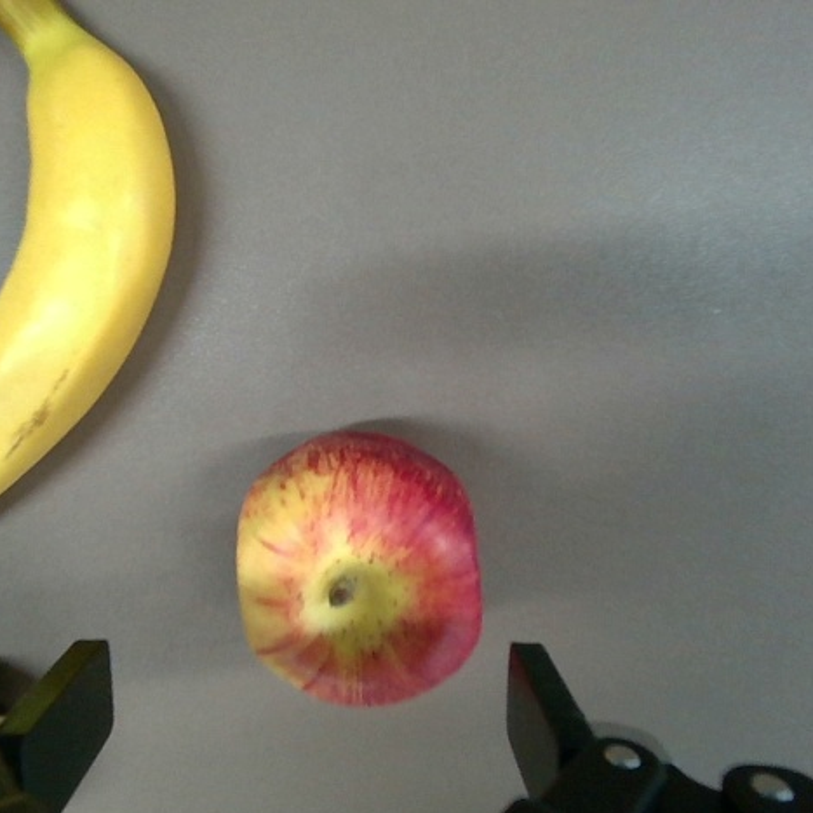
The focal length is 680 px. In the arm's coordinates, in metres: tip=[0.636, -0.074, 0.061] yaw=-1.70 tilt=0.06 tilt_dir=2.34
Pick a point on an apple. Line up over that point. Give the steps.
Apple: pixel (359, 566)
Going straight down, the gripper lands at: (312, 668)
Gap right in the picture ≈ 0.013 m
Gap up in the picture ≈ 0.026 m
Picture right, in the arm's axes = (cos(yaw), sin(yaw)) = (cos(-1.70), sin(-1.70)) = (-0.129, -0.992)
Picture up, in the arm's axes = (-sin(yaw), cos(yaw)) = (0.992, -0.129)
Move = gap right * picture right + gap up * picture up = 0.013 * (-0.129, -0.992) + 0.026 * (0.992, -0.129) = (0.024, -0.016) m
Goal = tip + move = (0.636, -0.074) + (0.024, -0.016) = (0.660, -0.090) m
Length of the move = sqrt(0.024^2 + (-0.016)^2) = 0.029 m
Lined up to begin with (within 0.02 m)? 0.029 >= 0.02, so no
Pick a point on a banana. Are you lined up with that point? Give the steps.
Banana: pixel (16, 331)
Going straight down, the gripper lands at: (312, 668)
Gap right in the picture ≈ -0.080 m
Gap up in the picture ≈ 0.086 m
Picture right, in the arm's axes = (cos(yaw), sin(yaw)) = (cos(-1.70), sin(-1.70)) = (-0.129, -0.992)
Picture up, in the arm's axes = (-sin(yaw), cos(yaw)) = (0.992, -0.129)
Move = gap right * picture right + gap up * picture up = -0.080 * (-0.129, -0.992) + 0.086 * (0.992, -0.129) = (0.096, 0.068) m
Goal = tip + move = (0.636, -0.074) + (0.096, 0.068) = (0.732, -0.006) m
Length of the move = sqrt(0.096^2 + 0.068^2) = 0.118 m
Lined up (within 0.02 m)? 0.118 >= 0.02, so no
